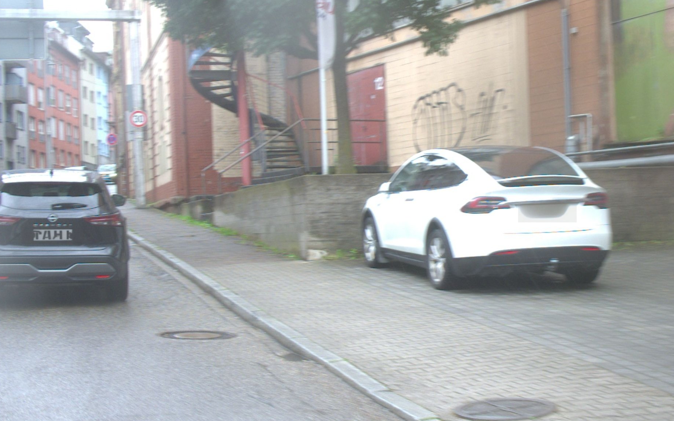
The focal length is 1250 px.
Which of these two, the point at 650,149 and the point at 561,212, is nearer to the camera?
the point at 561,212

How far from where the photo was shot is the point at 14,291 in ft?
45.6

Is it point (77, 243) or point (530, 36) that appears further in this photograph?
point (530, 36)

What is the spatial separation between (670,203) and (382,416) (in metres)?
12.9

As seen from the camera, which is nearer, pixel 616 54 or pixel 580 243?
pixel 580 243

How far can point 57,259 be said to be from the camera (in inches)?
551

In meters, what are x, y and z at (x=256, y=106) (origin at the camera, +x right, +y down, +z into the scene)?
(-2.20, -2.82, 34.29)

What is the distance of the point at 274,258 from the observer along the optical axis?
21.4 metres

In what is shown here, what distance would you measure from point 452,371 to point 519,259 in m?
4.01

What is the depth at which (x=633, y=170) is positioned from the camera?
2211 cm

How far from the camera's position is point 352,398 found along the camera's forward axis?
946cm

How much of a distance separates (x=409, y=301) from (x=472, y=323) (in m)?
2.19

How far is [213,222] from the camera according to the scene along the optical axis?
31536 millimetres

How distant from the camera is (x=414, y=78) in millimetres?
30398

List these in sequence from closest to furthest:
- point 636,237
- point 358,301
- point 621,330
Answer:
point 621,330 → point 358,301 → point 636,237

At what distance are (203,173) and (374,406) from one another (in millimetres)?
27898

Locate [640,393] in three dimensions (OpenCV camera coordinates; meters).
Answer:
(2.17, 1.30, 8.94)

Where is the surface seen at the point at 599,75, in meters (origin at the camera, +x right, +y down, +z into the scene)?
(4.97, -2.55, 23.73)

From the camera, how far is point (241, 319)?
1453 centimetres

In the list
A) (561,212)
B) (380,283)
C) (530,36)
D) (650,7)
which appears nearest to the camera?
(561,212)

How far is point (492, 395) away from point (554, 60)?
16852 millimetres

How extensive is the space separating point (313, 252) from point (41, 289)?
238 inches

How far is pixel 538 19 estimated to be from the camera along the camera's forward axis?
25550mm
